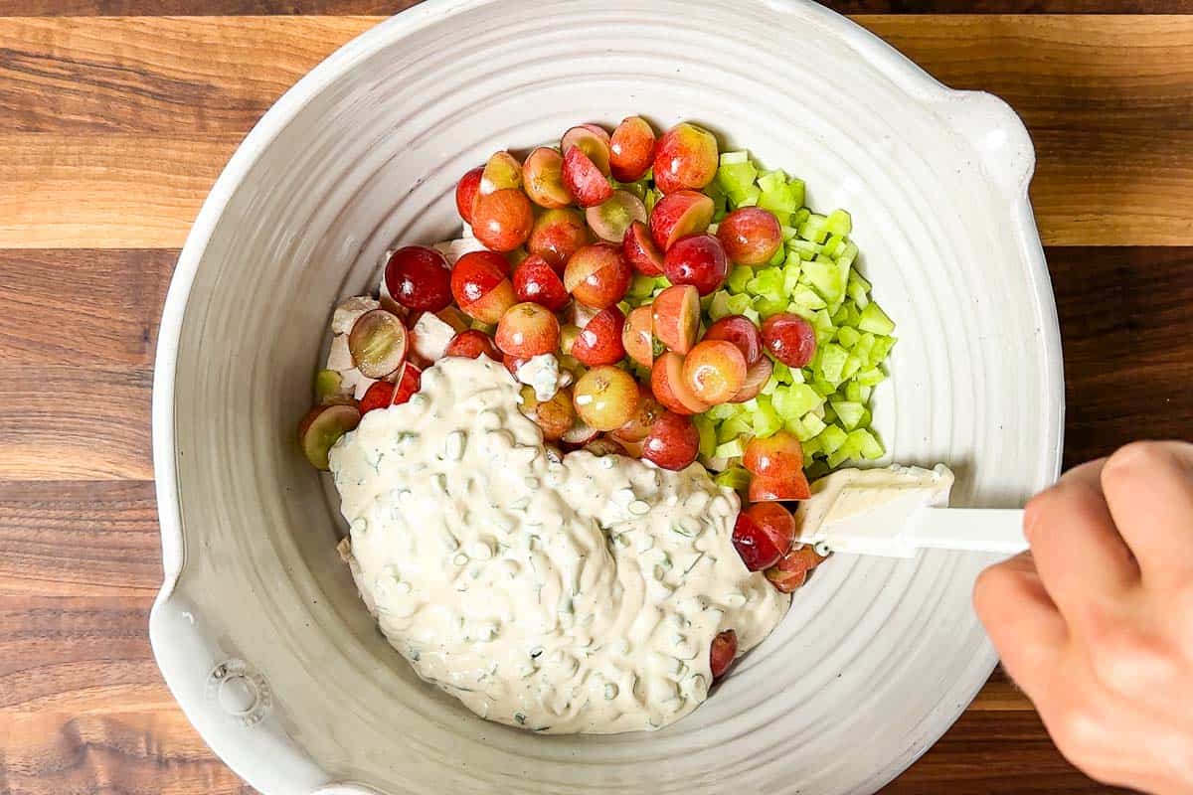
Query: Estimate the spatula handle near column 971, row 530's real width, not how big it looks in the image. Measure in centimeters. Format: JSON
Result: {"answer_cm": 1.3}
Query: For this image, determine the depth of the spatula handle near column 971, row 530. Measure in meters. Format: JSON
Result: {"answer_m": 0.406}
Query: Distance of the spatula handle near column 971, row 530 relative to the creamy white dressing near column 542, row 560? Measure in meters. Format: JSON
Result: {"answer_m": 0.144}
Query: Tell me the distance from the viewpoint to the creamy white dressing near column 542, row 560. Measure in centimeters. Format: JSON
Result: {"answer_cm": 46.1}
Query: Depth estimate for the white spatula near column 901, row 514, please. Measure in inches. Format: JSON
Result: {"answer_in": 17.6}
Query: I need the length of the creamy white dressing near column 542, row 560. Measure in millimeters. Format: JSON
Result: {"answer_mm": 161}
